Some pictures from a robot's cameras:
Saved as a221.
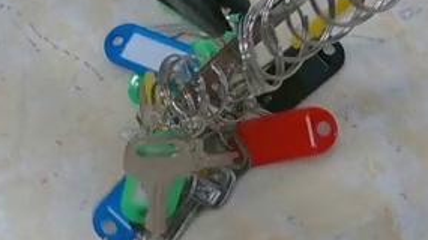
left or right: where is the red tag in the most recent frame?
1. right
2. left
1

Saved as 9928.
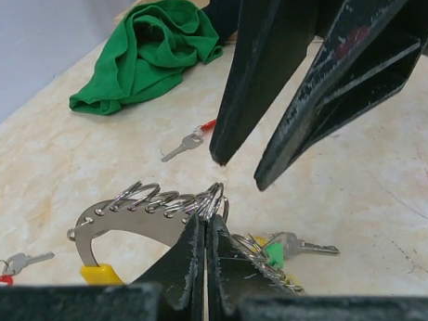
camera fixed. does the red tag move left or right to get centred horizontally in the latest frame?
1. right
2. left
1

